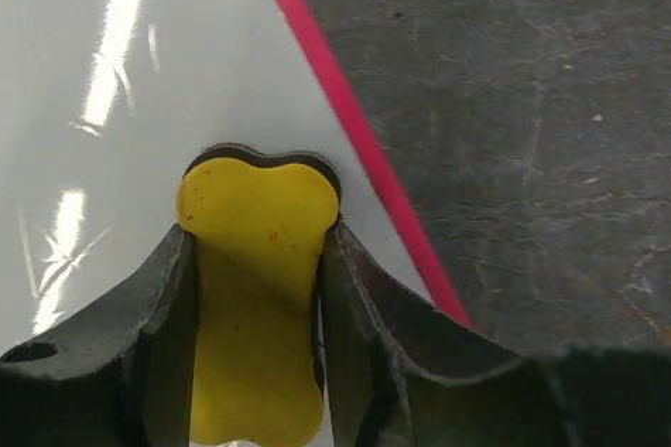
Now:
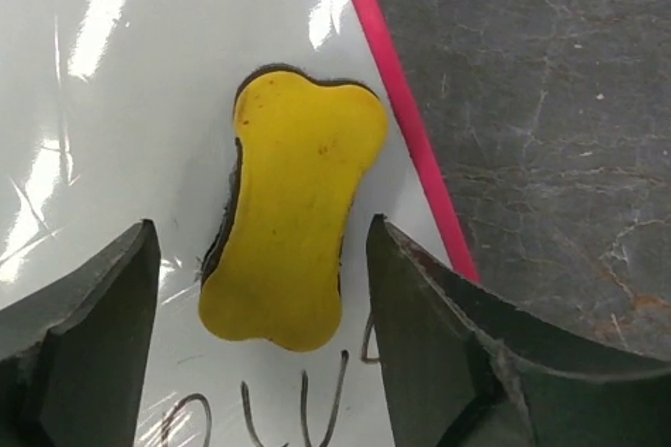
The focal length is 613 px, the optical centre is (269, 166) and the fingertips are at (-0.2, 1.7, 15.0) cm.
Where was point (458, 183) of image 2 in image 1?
[460, 225]
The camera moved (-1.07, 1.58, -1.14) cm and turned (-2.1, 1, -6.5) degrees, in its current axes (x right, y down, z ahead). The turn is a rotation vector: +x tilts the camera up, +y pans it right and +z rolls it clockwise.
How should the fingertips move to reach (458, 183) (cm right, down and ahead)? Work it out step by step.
Same point in image 1: (460, 225)
Lens distortion: small
Without the rotation = (460, 225) rotated by (2.1, -1, 6.5) degrees = (441, 223)
Disparity in y = 223 − 183 = 40 px
Pixels from centre = 223 − 166 = 57 px
Depth = (focal length × move down − pixels from centre × move ahead) ÷ disparity = (613 × 1.58 − 57 × (-1.14)) ÷ 40 = (968.54 − (-64.98)) ÷ 40 = 1033.52 ÷ 40 = 25.8 cm
Right of the camera = (x − centre x) × depth ÷ focal length = (458 − 269) × 25.8 ÷ 613 = 8.0 cm
Down from the camera = (y − centre y) × depth ÷ focal length = (183 − 166) × 25.8 ÷ 613 = 0.7 cm
From the fingertips = (right, down, depth) − fingertips = (8.0, 0.7, 25.8) − (-0.2, 1.7, 15.0) = (8.2, -1.0, 10.8) cm
Would the fingertips close on that exact spot? no
